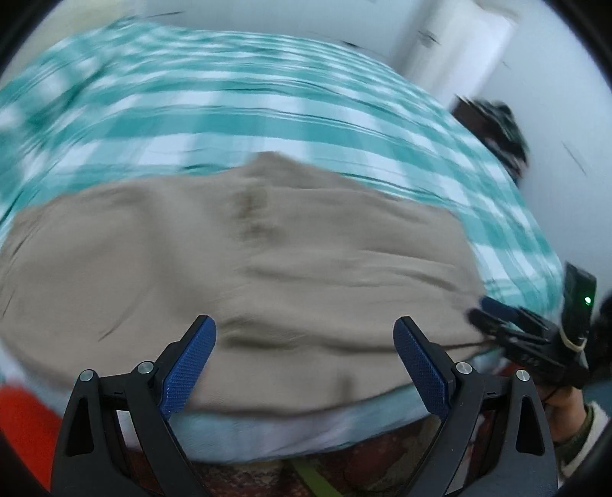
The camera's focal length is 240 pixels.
The surface at (x=445, y=92) and the surface at (x=134, y=199) sit about 341 centimetres from each other.
In the real scene, the surface at (x=373, y=305) and the surface at (x=302, y=281) are separated by 6 centimetres, point to point.
Of the surface at (x=302, y=281) and the surface at (x=413, y=354), the camera is farther from the surface at (x=302, y=281).
Judging by eye, the surface at (x=445, y=92) is 209 centimetres from the camera.
Relative to the camera, the surface at (x=134, y=199) sits at a depth of 19 centimetres.
